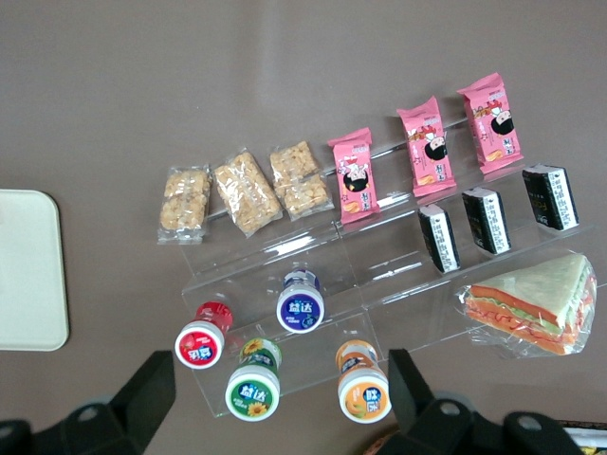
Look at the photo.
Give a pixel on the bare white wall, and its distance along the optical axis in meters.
no bare white wall visible
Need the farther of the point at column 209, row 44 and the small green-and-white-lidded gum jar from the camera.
point at column 209, row 44
